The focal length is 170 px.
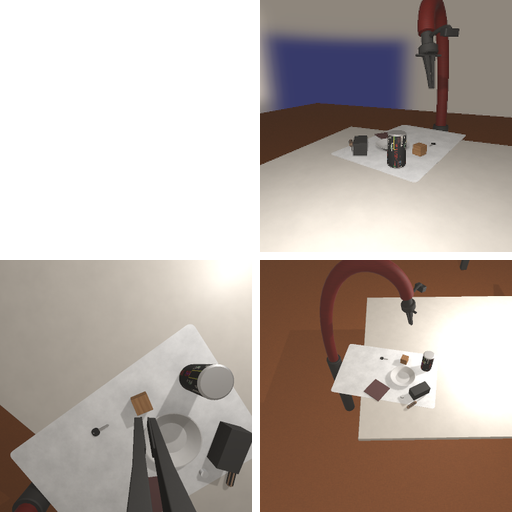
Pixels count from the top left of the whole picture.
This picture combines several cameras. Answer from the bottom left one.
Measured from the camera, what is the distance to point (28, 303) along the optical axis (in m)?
0.411

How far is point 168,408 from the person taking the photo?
1.431 ft

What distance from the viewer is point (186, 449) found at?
0.441 m

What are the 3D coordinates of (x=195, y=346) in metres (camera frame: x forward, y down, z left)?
(0.415, -0.097, -0.170)

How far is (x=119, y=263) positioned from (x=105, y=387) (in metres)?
0.291

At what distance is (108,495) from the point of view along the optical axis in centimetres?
47.2

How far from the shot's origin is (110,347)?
0.420m

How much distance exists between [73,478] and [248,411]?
50.3 cm

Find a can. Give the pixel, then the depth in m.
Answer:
(207, 380), 0.304 m

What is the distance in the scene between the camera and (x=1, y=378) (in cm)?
43.5

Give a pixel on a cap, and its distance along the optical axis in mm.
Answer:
(203, 473), 444 mm

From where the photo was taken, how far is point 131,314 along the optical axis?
16.12 inches

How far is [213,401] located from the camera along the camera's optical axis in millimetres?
432

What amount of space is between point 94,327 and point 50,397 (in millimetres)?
211

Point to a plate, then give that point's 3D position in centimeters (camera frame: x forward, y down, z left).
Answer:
(178, 438), at (44.2, 13.9, -13.9)

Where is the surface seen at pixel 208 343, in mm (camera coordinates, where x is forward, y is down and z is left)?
(414, -102, -201)

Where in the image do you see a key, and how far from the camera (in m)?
(98, 431), 0.444 m

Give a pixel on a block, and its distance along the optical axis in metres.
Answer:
[141, 403], 0.394 metres

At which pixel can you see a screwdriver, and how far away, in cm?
(231,479), 44.0 cm
